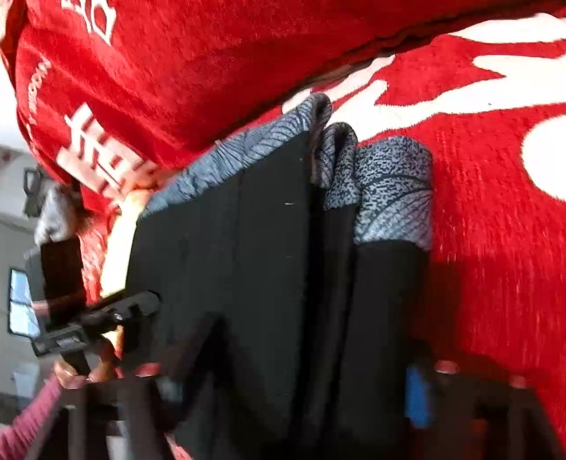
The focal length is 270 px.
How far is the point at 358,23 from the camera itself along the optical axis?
0.166 meters

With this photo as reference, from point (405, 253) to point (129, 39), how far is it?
35.0 cm

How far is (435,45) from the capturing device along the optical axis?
15.3 centimetres

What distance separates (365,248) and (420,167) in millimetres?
43

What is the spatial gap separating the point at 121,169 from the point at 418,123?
596mm

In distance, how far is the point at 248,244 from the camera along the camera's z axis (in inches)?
4.76

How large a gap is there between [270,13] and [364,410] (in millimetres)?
258

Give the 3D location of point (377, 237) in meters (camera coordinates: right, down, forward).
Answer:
(0.034, 0.003, 0.096)

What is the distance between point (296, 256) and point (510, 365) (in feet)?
0.328

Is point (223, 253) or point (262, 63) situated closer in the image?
point (223, 253)

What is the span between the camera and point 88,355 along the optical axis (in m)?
0.163

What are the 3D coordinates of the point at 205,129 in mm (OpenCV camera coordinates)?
(-114, -146, 368)

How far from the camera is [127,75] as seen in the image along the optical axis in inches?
10.99

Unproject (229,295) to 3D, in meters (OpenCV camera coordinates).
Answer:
(-0.024, 0.030, 0.120)

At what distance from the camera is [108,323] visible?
179 millimetres

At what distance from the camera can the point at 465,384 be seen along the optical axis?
2.15 inches

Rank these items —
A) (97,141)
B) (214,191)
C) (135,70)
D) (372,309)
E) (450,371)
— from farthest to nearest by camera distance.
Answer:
(97,141) → (135,70) → (214,191) → (372,309) → (450,371)

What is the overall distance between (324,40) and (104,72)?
1.120ft

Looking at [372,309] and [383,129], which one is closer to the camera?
[372,309]

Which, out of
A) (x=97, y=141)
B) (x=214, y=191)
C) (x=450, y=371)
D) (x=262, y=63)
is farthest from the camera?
(x=97, y=141)

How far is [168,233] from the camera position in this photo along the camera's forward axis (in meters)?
0.197

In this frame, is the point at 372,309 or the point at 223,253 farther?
the point at 223,253

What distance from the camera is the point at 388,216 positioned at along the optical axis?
0.319ft
